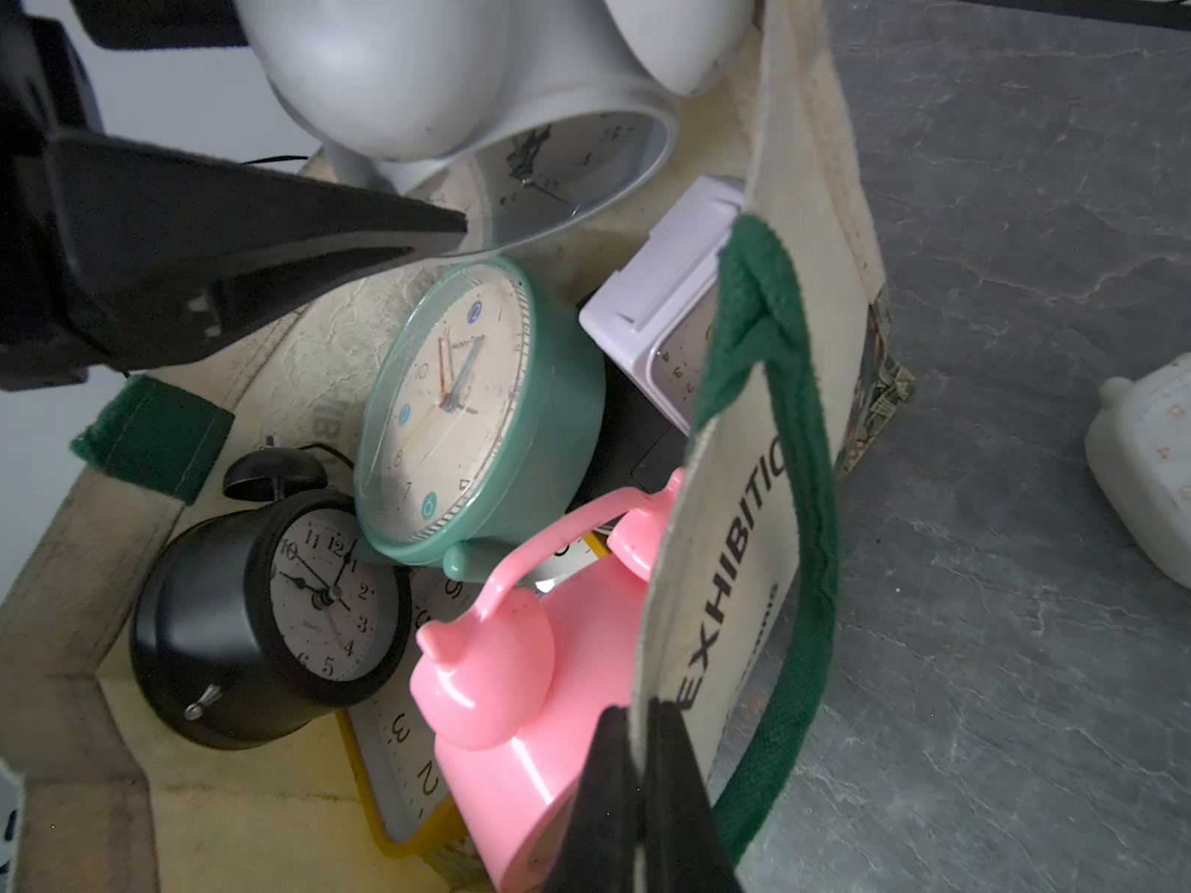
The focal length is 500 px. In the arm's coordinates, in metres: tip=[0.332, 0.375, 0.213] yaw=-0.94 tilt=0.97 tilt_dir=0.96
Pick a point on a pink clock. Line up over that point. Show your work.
Pink clock: at (525, 696)
Spot straight below the gripper: (798, 708)
Gap right in the image ≈ -0.035 m
Gap up in the image ≈ 0.005 m
Image right, in the arm's axes = (cos(yaw), sin(yaw)) = (cos(-0.94), sin(-0.94)) = (0.590, -0.808)
Image up, in the arm's axes = (-sin(yaw), cos(yaw)) = (0.808, 0.590)
Move = gap right · image right + gap up · image up = -0.035 · (0.590, -0.808) + 0.005 · (0.808, 0.590) = (-0.017, 0.031) m
Target = tip + move = (0.332, 0.375) + (-0.017, 0.031) = (0.315, 0.406) m
Length of the move = √((-0.017)² + 0.031²) = 0.035 m
Already lined up (within 0.02 m)? 0.035 ≥ 0.02, so no
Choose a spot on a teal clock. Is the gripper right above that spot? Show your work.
Teal clock: at (470, 402)
Spot straight below the gripper: (798, 708)
Gap right in the image ≈ -0.087 m
Gap up in the image ≈ 0.101 m
Image right, in the arm's axes = (cos(yaw), sin(yaw)) = (cos(-0.94), sin(-0.94)) = (0.590, -0.808)
Image up, in the arm's axes = (-sin(yaw), cos(yaw)) = (0.808, 0.590)
Move = gap right · image right + gap up · image up = -0.087 · (0.590, -0.808) + 0.101 · (0.808, 0.590) = (0.030, 0.130) m
Target = tip + move = (0.332, 0.375) + (0.030, 0.130) = (0.362, 0.505) m
Length of the move = √(0.030² + 0.130²) = 0.133 m
Lined up (within 0.02 m)? 0.133 ≥ 0.02, so no
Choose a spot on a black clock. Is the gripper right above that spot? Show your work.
Black clock: at (269, 611)
Spot straight below the gripper: (798, 708)
Gap right in the image ≈ -0.153 m
Gap up in the image ≈ 0.029 m
Image right, in the arm's axes = (cos(yaw), sin(yaw)) = (cos(-0.94), sin(-0.94)) = (0.590, -0.808)
Image up, in the arm's axes = (-sin(yaw), cos(yaw)) = (0.808, 0.590)
Move = gap right · image right + gap up · image up = -0.153 · (0.590, -0.808) + 0.029 · (0.808, 0.590) = (-0.067, 0.141) m
Target = tip + move = (0.332, 0.375) + (-0.067, 0.141) = (0.265, 0.516) m
Length of the move = √((-0.067)² + 0.141²) = 0.156 m
Lined up (within 0.02 m)? 0.156 ≥ 0.02, so no
